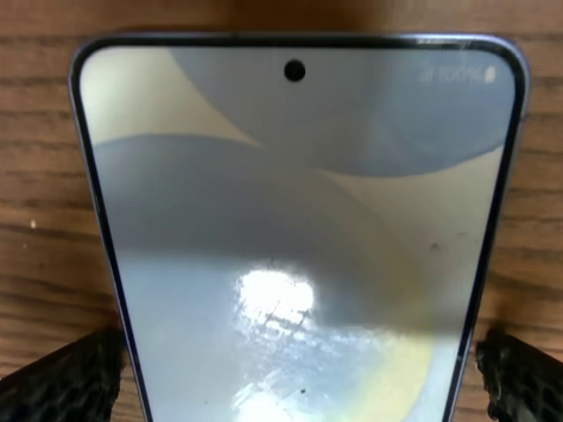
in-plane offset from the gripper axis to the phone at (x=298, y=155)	Left 0.0 in, up 2.0 in
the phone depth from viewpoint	2.8 in
